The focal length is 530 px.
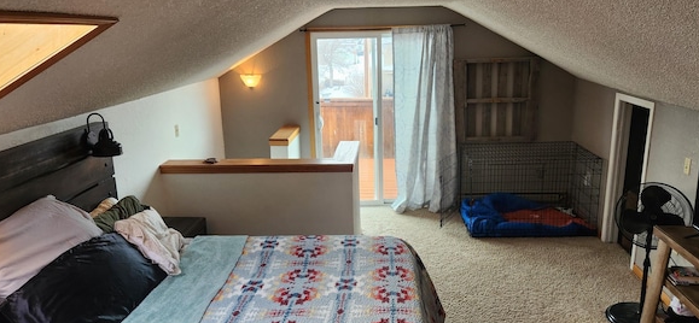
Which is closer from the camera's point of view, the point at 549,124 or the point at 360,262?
the point at 360,262

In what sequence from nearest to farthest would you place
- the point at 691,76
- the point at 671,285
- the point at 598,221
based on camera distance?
the point at 691,76, the point at 671,285, the point at 598,221

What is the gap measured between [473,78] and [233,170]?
2797mm

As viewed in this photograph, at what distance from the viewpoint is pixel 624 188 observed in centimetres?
451

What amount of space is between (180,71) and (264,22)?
64cm

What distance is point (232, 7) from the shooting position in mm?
2349

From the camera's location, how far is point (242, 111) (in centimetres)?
570

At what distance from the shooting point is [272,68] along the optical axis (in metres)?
5.56

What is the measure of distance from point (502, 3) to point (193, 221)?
8.39ft

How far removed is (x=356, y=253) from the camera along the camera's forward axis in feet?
9.86

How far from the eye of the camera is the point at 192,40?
2.65 metres

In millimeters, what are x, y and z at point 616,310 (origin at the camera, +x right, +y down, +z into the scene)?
(1781, 995, 3518)

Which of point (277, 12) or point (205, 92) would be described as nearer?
point (277, 12)

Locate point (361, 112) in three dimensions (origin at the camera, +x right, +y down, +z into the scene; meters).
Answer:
(0.13, -0.53, 5.71)

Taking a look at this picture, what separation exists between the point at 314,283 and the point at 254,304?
33 centimetres

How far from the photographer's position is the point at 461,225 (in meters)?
5.19

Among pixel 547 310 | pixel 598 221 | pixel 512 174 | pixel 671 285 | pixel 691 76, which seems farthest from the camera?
pixel 512 174

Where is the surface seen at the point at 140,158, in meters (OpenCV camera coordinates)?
(-1.45, -0.02, 3.71)

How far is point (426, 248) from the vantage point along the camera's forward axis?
4674 millimetres

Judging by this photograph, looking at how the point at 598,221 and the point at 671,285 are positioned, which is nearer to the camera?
the point at 671,285

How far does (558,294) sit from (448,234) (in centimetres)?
136

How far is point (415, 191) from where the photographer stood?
5.67 m

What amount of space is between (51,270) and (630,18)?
7.90ft
